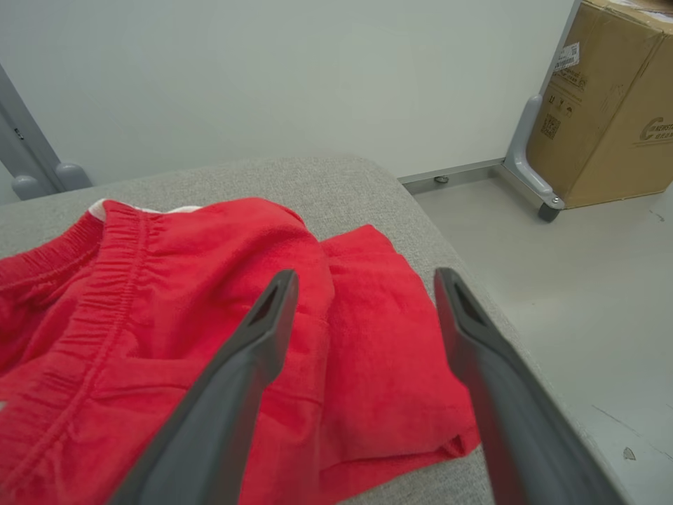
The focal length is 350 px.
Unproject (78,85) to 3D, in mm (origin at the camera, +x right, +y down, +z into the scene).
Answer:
(-360, -234, 478)

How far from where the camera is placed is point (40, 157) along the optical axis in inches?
21.06

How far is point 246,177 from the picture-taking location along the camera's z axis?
0.305m

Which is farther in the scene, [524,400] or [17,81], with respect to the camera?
[17,81]

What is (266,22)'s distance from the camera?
49.3 cm

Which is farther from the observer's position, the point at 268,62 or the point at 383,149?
the point at 383,149

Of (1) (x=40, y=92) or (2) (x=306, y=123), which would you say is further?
(2) (x=306, y=123)

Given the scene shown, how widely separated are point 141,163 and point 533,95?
0.820 metres

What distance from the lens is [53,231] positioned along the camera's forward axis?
0.242 metres

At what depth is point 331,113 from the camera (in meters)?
0.639

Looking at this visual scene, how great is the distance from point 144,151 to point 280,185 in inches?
15.99

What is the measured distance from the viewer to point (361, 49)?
0.565m

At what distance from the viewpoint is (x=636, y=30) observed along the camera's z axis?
1.910 feet

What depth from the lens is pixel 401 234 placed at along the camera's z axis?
0.881ft

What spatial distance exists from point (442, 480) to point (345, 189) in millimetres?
224

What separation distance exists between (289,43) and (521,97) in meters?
0.535

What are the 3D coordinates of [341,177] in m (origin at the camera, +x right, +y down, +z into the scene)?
(0.005, -0.071, 0.320)
